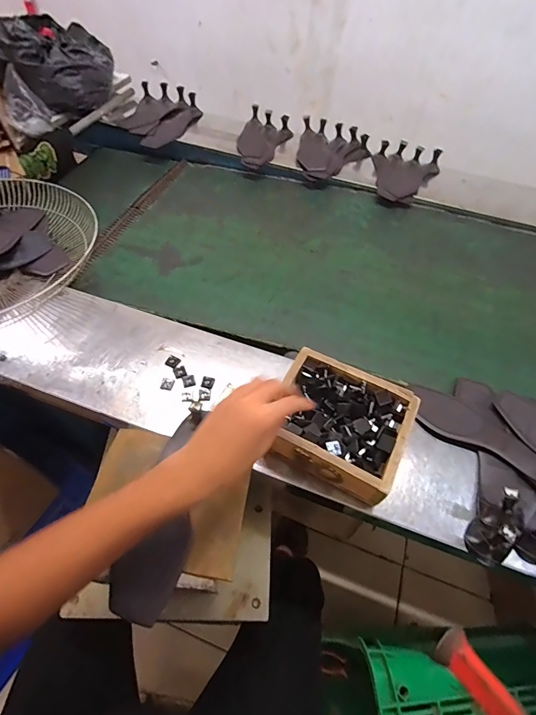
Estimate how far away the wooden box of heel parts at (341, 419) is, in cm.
50.5
